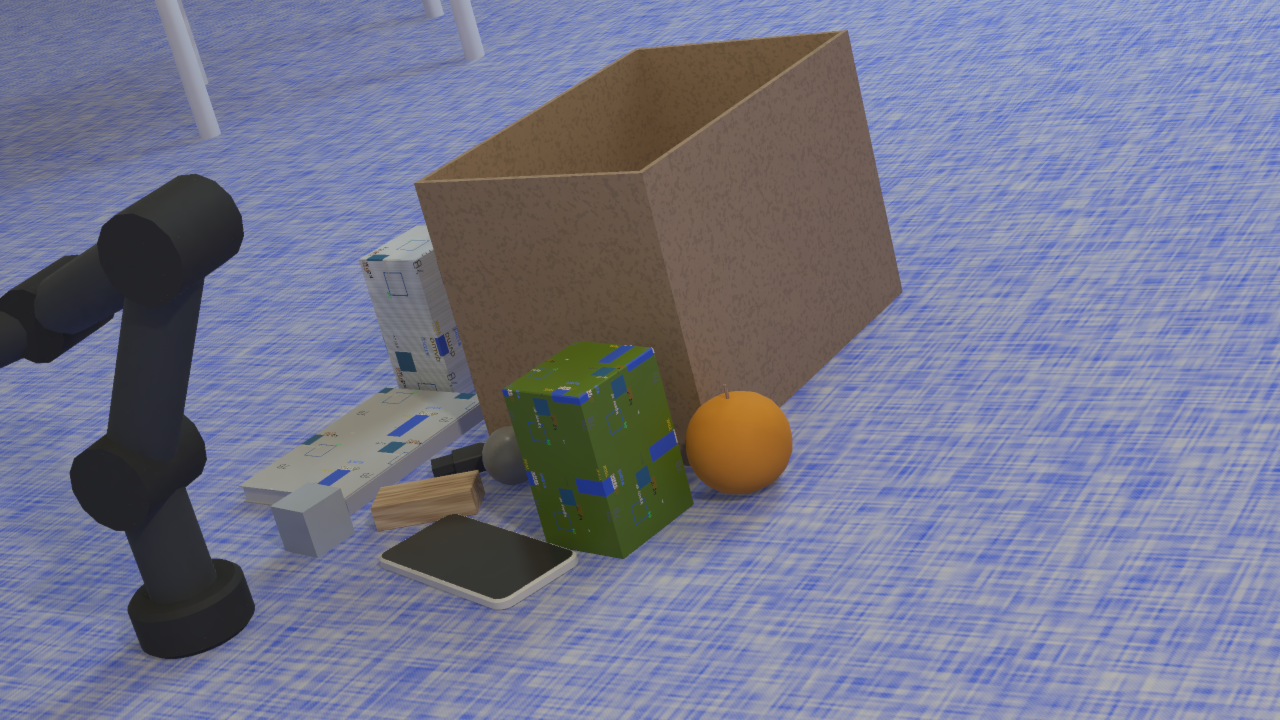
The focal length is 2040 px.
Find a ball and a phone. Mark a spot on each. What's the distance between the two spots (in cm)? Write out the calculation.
Ball: at (504, 457), depth: about 145.7 cm
Phone: at (479, 561), depth: about 136.2 cm
Difference across the image: about 6.6 cm
Depth difference = 145.7 - 136.2 = 9.5 cm
Distance = sqrt(difference across the image^2 + depth difference^2) = sqrt(6.6^2 + 9.5^2) = 11.6 cm
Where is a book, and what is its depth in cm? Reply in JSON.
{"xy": [370, 446], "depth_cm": 157.9}
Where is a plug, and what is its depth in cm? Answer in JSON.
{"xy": [459, 461], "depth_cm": 151.2}
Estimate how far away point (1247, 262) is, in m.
1.53
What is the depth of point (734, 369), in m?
1.44
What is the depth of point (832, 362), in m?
1.55
